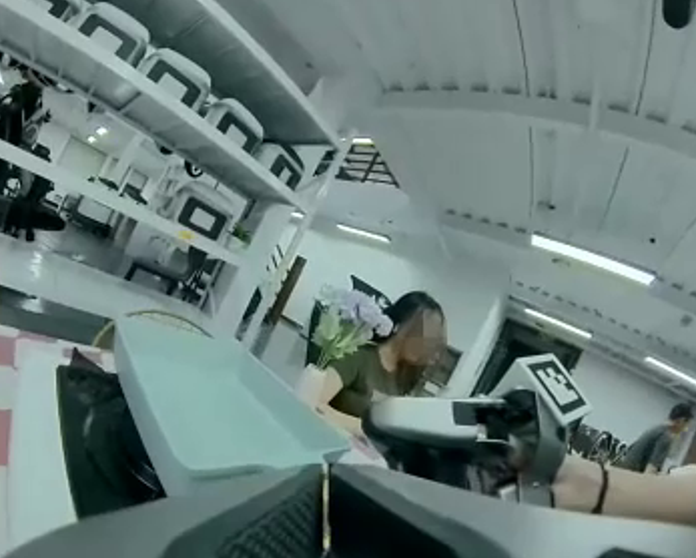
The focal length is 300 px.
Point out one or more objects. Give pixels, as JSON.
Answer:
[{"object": "pan", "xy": [209, 398]}]

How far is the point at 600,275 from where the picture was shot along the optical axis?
3.021m

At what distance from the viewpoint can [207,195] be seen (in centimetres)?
137.8

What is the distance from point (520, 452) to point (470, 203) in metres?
3.722

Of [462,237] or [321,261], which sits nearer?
[462,237]

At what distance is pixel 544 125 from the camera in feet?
5.740

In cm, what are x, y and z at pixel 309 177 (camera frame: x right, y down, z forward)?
(-21.8, -59.8, 175.2)

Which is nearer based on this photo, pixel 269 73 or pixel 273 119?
pixel 269 73

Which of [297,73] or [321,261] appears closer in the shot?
[297,73]

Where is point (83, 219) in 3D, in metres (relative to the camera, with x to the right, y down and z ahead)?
(-4.614, -1.193, 4.276)

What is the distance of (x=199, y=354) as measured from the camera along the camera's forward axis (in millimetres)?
301

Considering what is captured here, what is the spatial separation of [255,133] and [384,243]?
12.610ft

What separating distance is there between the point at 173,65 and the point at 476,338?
4.436 metres

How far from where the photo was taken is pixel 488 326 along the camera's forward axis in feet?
14.122

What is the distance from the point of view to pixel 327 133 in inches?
62.79

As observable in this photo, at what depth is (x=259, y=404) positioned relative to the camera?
28.8 cm

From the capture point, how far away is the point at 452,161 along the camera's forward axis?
292.3 cm

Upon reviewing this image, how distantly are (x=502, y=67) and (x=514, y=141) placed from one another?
2.280 feet
